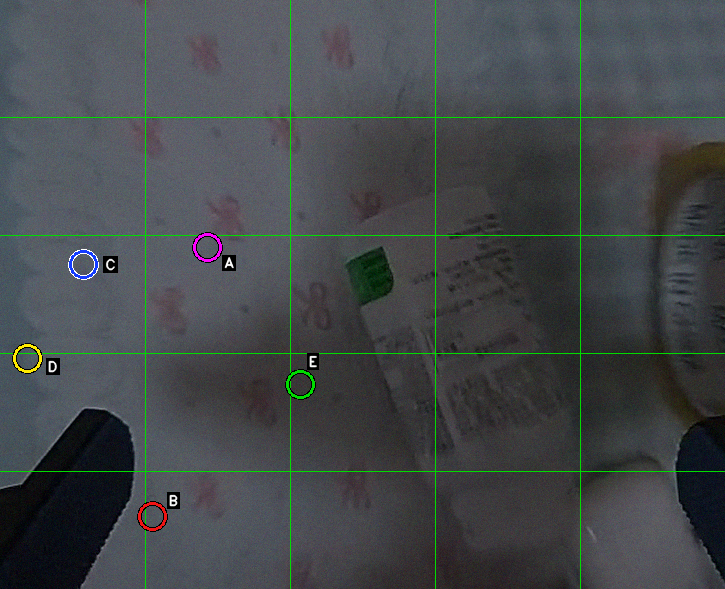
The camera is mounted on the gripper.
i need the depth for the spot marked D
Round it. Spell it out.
twenty-one centimetres
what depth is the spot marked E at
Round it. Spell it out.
twenty-two centimetres
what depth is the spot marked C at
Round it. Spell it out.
twenty-two centimetres
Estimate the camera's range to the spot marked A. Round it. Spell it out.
twenty-two centimetres
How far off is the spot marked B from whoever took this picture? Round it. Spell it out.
twenty-one centimetres
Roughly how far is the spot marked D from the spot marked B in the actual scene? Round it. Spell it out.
seven centimetres
